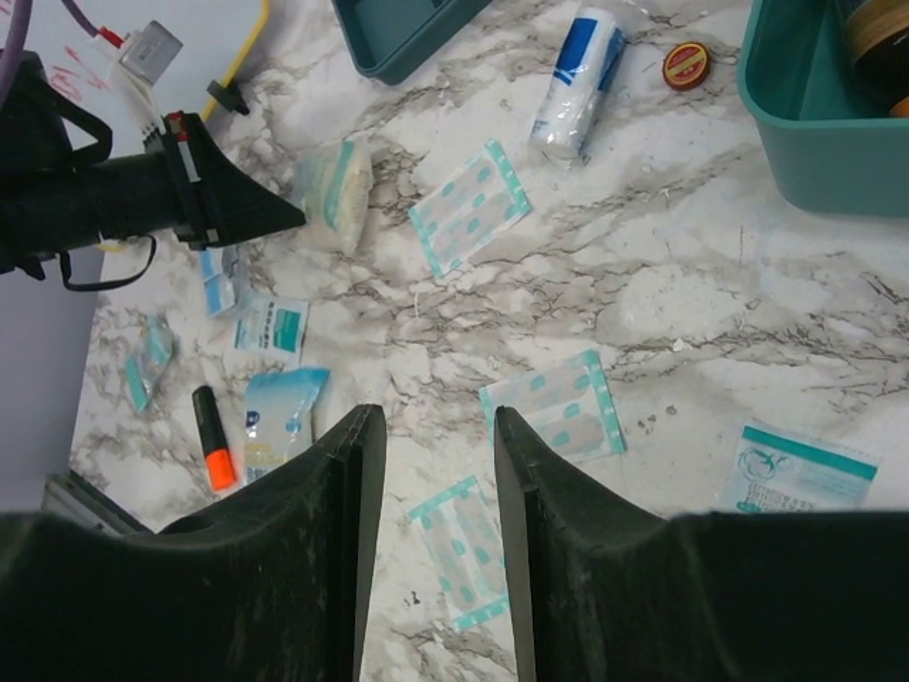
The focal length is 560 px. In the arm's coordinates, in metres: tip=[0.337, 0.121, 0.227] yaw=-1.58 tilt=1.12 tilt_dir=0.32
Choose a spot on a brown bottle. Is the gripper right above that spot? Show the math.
Brown bottle: at (875, 24)
Spot straight below the gripper: (654, 420)
Gap right in the picture ≈ 0.119 m
Gap up in the picture ≈ 0.170 m
Picture right, in the arm's axes = (cos(yaw), sin(yaw)) = (cos(-1.58), sin(-1.58)) = (-0.009, -1.000)
Picture up, in the arm's axes = (-sin(yaw), cos(yaw)) = (1.000, -0.009)
Move = gap right × picture right + gap up × picture up = 0.119 × (-0.009, -1.000) + 0.170 × (1.000, -0.009) = (0.169, -0.121) m
Goal = tip + move = (0.337, 0.121) + (0.169, -0.121) = (0.506, 0.000) m
Distance to move = √(0.169² + (-0.121)²) = 0.208 m
Lined up (within 0.02 m)? 0.208 ≥ 0.02, so no
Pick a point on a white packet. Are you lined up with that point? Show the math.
White packet: at (333, 176)
Spot straight below the gripper: (654, 420)
Gap right in the picture ≈ -0.238 m
Gap up in the picture ≈ 0.204 m
Picture right, in the arm's axes = (cos(yaw), sin(yaw)) = (cos(-1.58), sin(-1.58)) = (-0.009, -1.000)
Picture up, in the arm's axes = (-sin(yaw), cos(yaw)) = (1.000, -0.009)
Move = gap right × picture right + gap up × picture up = -0.238 × (-0.009, -1.000) + 0.204 × (1.000, -0.009) = (0.206, 0.236) m
Goal = tip + move = (0.337, 0.121) + (0.206, 0.236) = (0.543, 0.357) m
Distance to move = √(0.206² + 0.236²) = 0.313 m
Lined up (within 0.02 m)? 0.313 ≥ 0.02, so no
